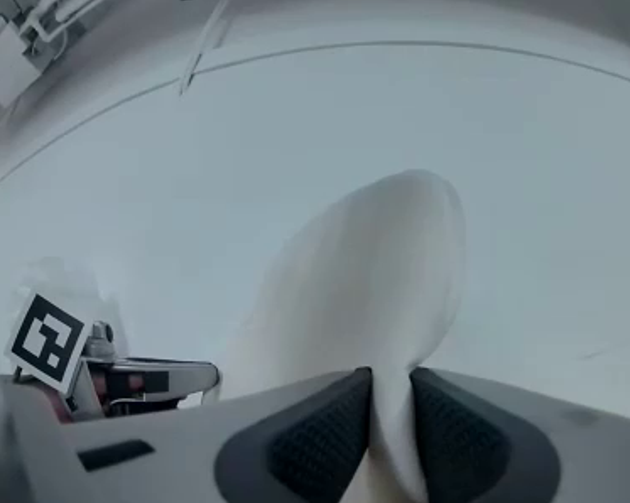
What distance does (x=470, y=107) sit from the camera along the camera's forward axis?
619 mm

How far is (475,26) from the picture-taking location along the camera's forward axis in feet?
2.33

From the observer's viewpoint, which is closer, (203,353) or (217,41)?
(203,353)

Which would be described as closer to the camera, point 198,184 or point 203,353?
point 203,353

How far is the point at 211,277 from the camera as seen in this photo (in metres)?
0.69

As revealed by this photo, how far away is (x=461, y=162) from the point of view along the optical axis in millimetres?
585

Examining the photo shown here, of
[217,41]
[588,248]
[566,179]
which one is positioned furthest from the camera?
[217,41]

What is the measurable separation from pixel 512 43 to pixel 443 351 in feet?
3.95

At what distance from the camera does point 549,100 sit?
0.56m

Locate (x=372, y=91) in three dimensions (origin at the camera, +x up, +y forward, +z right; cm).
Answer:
(50.3, 71.3, 15.5)

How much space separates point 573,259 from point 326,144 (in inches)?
29.76

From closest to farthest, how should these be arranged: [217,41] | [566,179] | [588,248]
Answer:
[588,248] → [566,179] → [217,41]

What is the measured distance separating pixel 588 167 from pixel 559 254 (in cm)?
34.5

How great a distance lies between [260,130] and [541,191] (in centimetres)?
84.8

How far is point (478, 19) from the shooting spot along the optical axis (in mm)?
721

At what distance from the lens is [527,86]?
1.926ft

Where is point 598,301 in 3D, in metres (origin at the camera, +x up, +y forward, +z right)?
(-0.139, 0.394, 0.721)

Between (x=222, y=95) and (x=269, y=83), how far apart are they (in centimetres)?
18.4

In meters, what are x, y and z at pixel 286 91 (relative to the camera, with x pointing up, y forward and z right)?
(0.525, 0.795, -0.119)

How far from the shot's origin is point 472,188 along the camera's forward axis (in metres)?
0.56

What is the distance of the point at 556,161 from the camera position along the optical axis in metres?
0.51

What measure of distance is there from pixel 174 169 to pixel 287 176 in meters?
0.41

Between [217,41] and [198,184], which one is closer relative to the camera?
[198,184]
